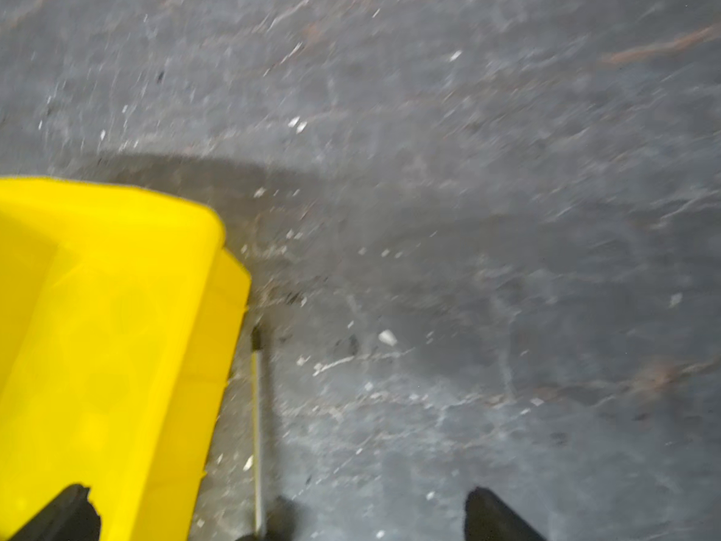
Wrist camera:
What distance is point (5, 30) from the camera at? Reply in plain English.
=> Point (5, 30) has a depth from the camera of 14 inches.
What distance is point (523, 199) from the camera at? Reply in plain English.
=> Point (523, 199) has a depth from the camera of 10 inches.
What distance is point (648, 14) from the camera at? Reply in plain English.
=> Point (648, 14) has a depth from the camera of 11 inches.
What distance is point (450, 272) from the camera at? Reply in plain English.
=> Point (450, 272) has a depth from the camera of 9 inches.
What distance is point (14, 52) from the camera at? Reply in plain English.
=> Point (14, 52) has a depth from the camera of 13 inches.
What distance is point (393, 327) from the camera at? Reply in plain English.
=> Point (393, 327) has a depth from the camera of 9 inches.
